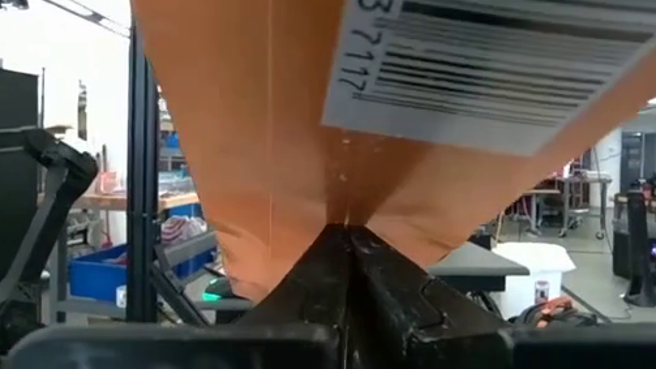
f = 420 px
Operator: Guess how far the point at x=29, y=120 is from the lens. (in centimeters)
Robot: 227.5 centimeters, roughly.
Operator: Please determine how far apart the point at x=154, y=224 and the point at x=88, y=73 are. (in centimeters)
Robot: roughly 332.7 centimeters
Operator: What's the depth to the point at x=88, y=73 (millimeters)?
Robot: 3283 millimeters from the camera.
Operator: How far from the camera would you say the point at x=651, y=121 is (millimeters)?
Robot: Maybe 4377 millimeters.
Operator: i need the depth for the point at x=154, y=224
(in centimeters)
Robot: Estimated at 58.4 centimeters.
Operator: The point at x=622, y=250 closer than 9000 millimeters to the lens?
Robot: Yep.
